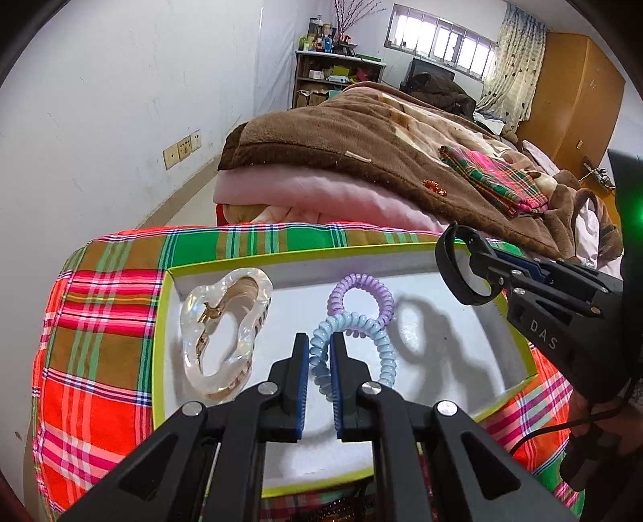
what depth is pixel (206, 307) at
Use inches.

5.6 in

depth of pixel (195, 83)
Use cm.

72.0 cm

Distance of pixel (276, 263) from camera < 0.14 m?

No

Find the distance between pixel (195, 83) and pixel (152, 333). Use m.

1.115 m

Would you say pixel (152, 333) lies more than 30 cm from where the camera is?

No

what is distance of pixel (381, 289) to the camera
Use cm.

20.0 cm

